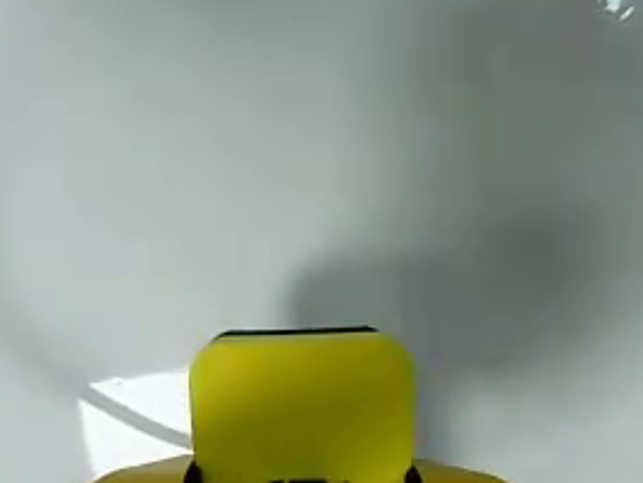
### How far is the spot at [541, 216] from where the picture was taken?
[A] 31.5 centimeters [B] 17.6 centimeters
[B]

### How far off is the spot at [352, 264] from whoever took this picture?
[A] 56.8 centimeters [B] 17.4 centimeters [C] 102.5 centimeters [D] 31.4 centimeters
[B]

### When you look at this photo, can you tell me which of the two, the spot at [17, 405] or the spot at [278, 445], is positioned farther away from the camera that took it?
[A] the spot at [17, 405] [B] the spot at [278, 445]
[A]

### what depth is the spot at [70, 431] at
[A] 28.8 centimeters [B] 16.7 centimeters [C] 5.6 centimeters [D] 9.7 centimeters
[B]

